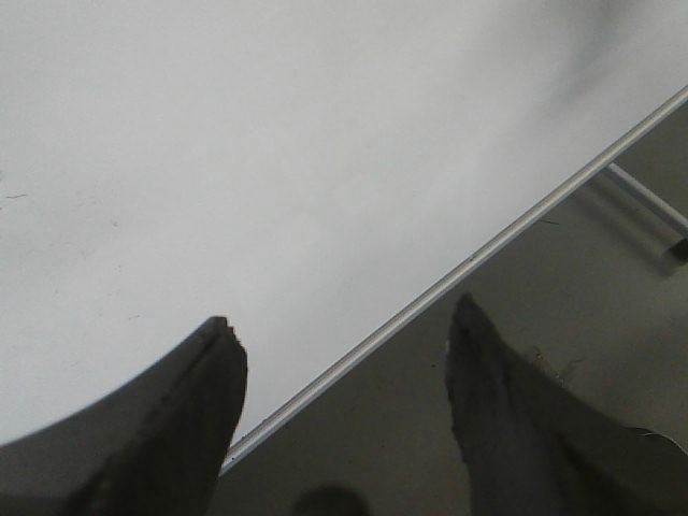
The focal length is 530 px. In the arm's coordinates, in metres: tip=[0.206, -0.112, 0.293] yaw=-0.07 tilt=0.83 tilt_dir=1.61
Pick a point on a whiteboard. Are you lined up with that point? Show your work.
Whiteboard: pixel (268, 140)
Spot straight below the gripper: (382, 492)
Error right in the picture ≈ -0.069 m
Error up in the picture ≈ 0.202 m
Picture right, in the arm's axes = (cos(yaw), sin(yaw)) = (cos(-0.07), sin(-0.07)) = (0.998, -0.070)
Picture up, in the arm's axes = (-sin(yaw), cos(yaw)) = (0.070, 0.998)
Move = error right · picture right + error up · picture up = -0.069 · (0.998, -0.070) + 0.202 · (0.070, 0.998) = (-0.055, 0.206) m
Goal = tip + move = (0.206, -0.112) + (-0.055, 0.206) = (0.151, 0.094) m
Distance to move = √((-0.055)² + 0.206²) = 0.213 m
Lined up (within 0.02 m)? 0.213 ≥ 0.02, so no
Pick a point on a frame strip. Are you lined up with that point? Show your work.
Frame strip: pixel (474, 263)
Spot straight below the gripper: (382, 492)
Error right in the picture ≈ 0.092 m
Error up in the picture ≈ 0.176 m
Picture right, in the arm's axes = (cos(yaw), sin(yaw)) = (cos(-0.07), sin(-0.07)) = (0.998, -0.070)
Picture up, in the arm's axes = (-sin(yaw), cos(yaw)) = (0.070, 0.998)
Move = error right · picture right + error up · picture up = 0.092 · (0.998, -0.070) + 0.176 · (0.070, 0.998) = (0.104, 0.169) m
Goal = tip + move = (0.206, -0.112) + (0.104, 0.169) = (0.310, 0.057) m
Distance to move = √(0.104² + 0.169²) = 0.198 m
Lined up (within 0.02 m)? 0.198 ≥ 0.02, so no
